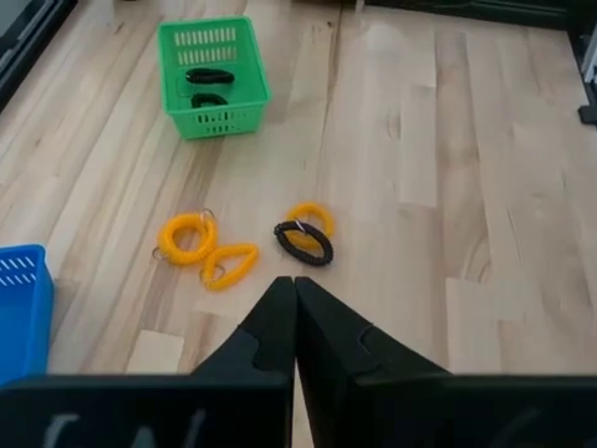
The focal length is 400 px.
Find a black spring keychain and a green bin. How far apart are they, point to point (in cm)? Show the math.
Black spring keychain: at (309, 259), depth ≈ 38.9 cm
Green bin: at (212, 44), depth ≈ 51.3 cm
Offset across the image ≈ 28.6 cm
Depth offset = 51.3 - 38.9 = 12.4 cm
Total distance = √(offset across the image² + depth offset²) = √(28.6² + 12.4²) = 31.2 cm
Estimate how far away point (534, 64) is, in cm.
55.7
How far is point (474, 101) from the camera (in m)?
0.516
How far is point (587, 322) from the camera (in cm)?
37.4
